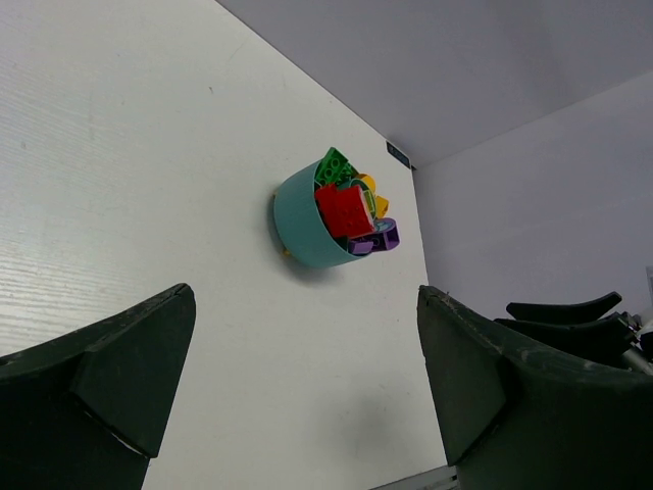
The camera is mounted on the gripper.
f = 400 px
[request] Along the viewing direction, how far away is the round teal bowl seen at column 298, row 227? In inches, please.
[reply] 20.6 in
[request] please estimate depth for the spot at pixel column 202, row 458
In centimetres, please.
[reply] 40.0 cm
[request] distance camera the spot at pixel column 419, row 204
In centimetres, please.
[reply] 104.3 cm
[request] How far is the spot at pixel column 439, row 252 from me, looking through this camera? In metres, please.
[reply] 0.972 m
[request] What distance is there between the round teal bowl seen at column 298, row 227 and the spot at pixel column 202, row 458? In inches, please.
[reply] 11.2 in
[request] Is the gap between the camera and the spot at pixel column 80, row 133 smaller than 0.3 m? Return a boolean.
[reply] False
